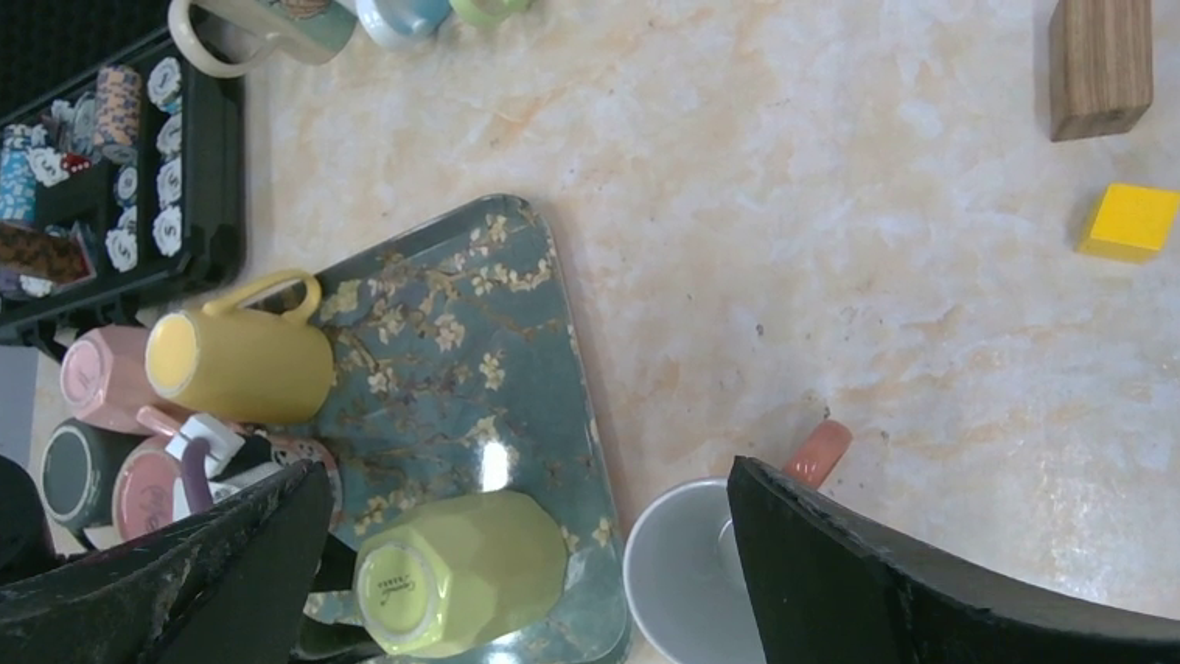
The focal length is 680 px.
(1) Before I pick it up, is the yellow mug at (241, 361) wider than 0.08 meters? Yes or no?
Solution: Yes
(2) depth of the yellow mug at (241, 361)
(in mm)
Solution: 437 millimeters
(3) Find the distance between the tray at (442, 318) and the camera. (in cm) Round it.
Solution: 46 centimeters
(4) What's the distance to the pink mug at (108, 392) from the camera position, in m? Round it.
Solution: 0.45 meters
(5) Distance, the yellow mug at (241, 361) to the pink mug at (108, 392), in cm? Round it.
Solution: 10 centimeters
